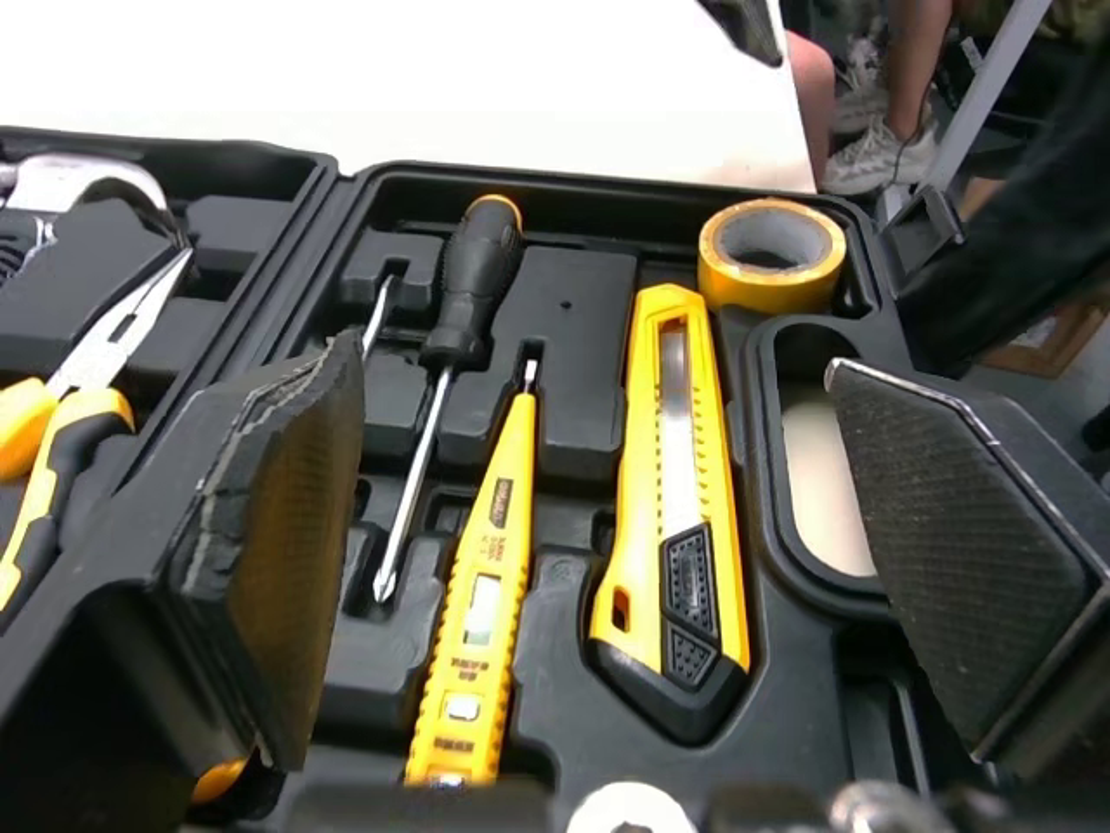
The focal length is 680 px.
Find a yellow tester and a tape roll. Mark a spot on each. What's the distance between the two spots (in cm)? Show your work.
Yellow tester: pixel (463, 707), depth ≈ 14.1 cm
Tape roll: pixel (769, 252), depth ≈ 23.6 cm
Offset in the image plane ≈ 15.1 cm
Depth offset = 23.6 - 14.1 = 9.5 cm
Distance = sqrt(offset in the image plane^2 + depth offset^2) = sqrt(15.1^2 + 9.5^2) = 17.8 cm
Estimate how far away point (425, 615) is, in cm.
15.5
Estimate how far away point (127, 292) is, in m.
0.21
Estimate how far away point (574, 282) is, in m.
0.23
